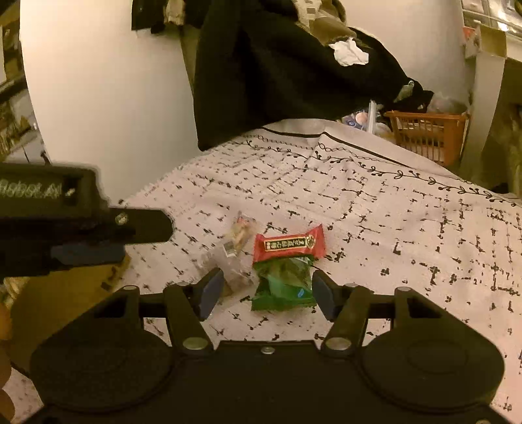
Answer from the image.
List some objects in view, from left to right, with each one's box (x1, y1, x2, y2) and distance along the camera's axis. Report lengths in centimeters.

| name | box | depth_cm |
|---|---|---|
| black jacket | [186, 0, 433, 150] | 38.5 |
| clear plastic packet | [196, 211, 257, 297] | 21.1 |
| green snack packet | [252, 225, 325, 310] | 19.7 |
| red candy wrapper | [253, 224, 326, 263] | 22.2 |
| white crumpled tissue | [329, 38, 369, 66] | 41.5 |
| orange plastic basket | [385, 111, 469, 167] | 29.5 |

